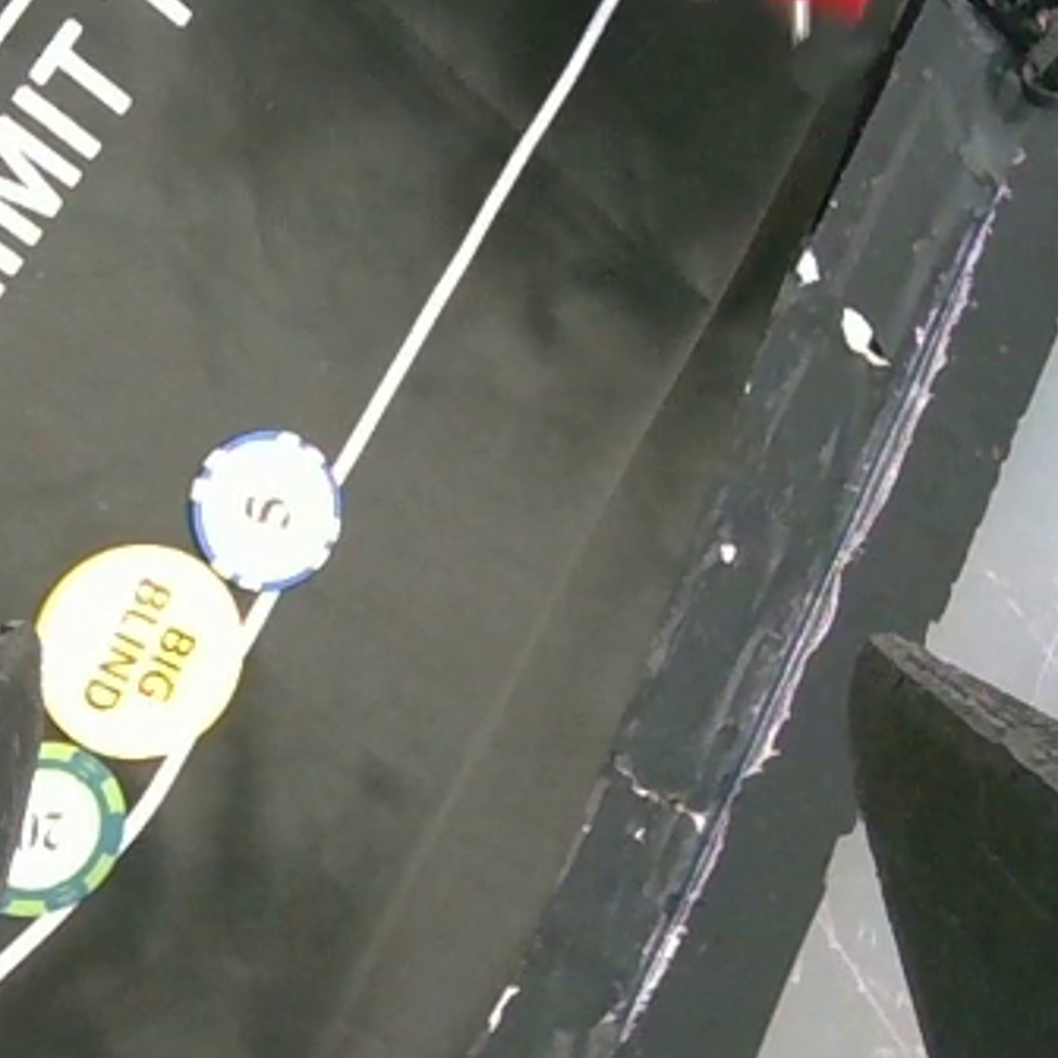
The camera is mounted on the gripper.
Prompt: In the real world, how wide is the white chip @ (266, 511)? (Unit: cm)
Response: 3.9

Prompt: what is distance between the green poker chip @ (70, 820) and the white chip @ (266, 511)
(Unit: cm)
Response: 8.7

